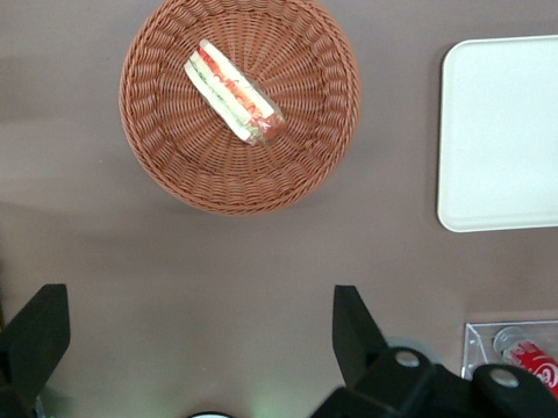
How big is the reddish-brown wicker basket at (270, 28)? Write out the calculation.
Physical size ~ 29.2 cm
Edge pixels: (155, 179), (325, 10)
Size in the image = sqrt((325 - 155)**2 + (179 - 10)**2) = 240 px
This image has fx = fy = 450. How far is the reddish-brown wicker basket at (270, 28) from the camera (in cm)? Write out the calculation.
Distance from the camera = focal length * physical size / size in the image = 450 * 29.2 / 240 = 54.8 cm
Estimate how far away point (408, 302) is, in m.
0.67
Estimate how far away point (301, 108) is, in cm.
59.4
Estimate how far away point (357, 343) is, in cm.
11.6
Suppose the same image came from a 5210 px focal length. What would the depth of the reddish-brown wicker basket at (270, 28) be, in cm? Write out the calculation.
Distance from the camera = focal length * physical size / size in the image = 5210 * 29.2 / 240 = 633.9 cm
